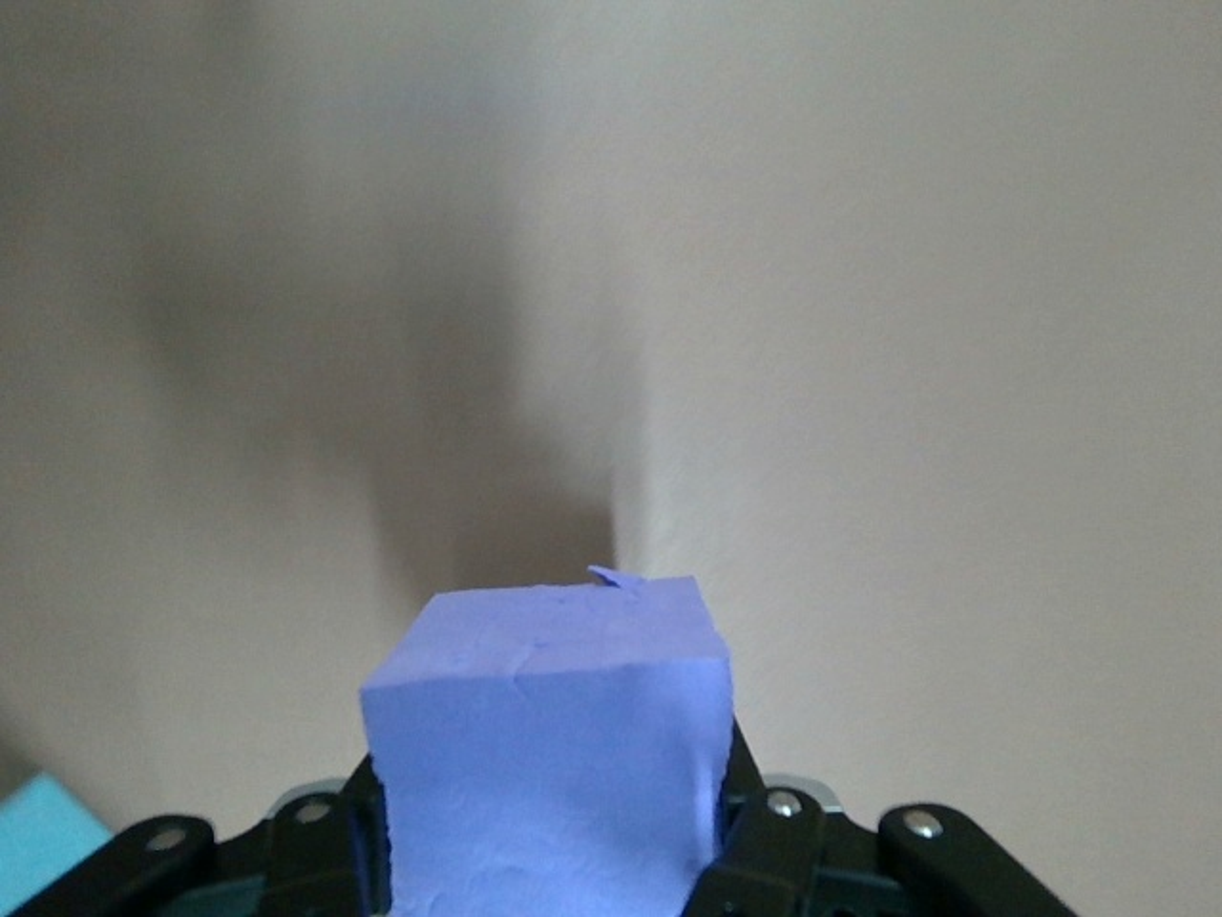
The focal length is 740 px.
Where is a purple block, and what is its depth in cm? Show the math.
Location: (548, 725)
Edges: (369, 743), (730, 743)
Apparent span = 730 - 369 = 361 px
Real span: about 5.7 cm
Depth = focal length * real span / apparent span = 740 * 5.7 / 361 = 11.7 cm
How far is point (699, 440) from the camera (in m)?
0.241
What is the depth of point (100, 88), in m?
0.208
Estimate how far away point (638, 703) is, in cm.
11.5
